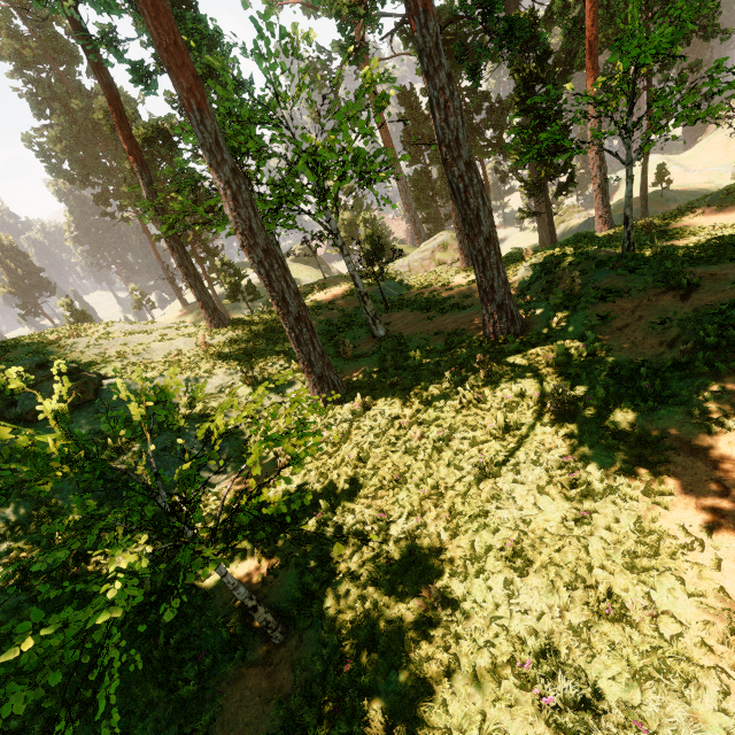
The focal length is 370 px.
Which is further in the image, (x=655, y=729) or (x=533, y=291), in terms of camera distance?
(x=533, y=291)

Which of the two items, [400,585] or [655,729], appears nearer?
[655,729]

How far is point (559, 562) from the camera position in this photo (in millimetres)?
5730

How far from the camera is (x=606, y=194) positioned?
86.1 ft

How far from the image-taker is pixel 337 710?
5.01m

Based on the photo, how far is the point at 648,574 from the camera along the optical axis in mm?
5129

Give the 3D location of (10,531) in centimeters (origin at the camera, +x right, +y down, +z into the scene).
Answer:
(-902, 414, 930)

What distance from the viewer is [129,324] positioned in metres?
23.3

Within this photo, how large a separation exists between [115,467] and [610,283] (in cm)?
1396

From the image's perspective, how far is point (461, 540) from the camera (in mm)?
6703

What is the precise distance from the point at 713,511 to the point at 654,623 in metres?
2.07

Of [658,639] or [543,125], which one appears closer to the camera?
[658,639]

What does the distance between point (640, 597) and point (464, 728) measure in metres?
2.88

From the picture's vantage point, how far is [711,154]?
5531 cm

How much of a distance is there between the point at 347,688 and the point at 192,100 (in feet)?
41.3

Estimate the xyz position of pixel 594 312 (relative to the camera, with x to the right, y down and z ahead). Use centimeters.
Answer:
(683, -164, 1106)

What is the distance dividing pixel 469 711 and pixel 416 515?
321 cm

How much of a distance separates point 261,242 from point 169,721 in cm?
1011

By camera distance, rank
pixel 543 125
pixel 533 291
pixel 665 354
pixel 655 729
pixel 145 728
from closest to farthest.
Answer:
pixel 655 729, pixel 145 728, pixel 665 354, pixel 533 291, pixel 543 125

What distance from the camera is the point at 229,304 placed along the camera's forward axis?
52188 mm

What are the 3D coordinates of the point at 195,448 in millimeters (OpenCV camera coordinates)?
(-5526, 2606, 11828)

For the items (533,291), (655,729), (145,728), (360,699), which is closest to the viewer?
(655,729)

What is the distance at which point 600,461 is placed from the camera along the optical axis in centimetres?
704
